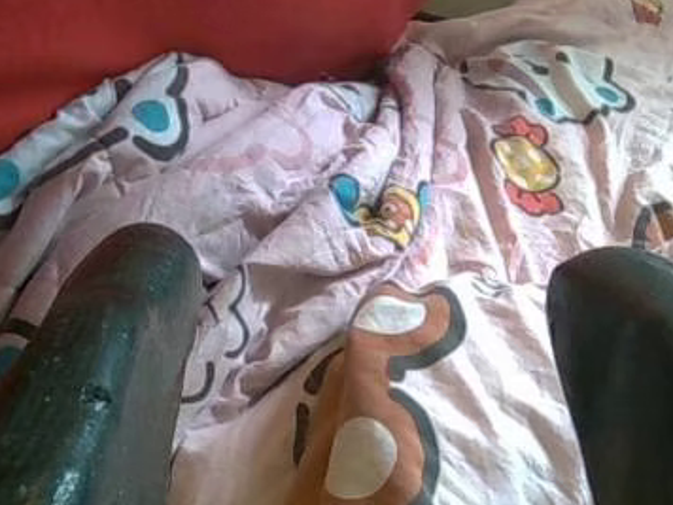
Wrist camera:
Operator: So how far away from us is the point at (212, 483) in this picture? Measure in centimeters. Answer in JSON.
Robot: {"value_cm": 40.3}
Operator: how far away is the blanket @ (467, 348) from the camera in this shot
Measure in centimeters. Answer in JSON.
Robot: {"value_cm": 42.0}
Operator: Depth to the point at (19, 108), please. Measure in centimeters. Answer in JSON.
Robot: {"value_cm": 41.8}
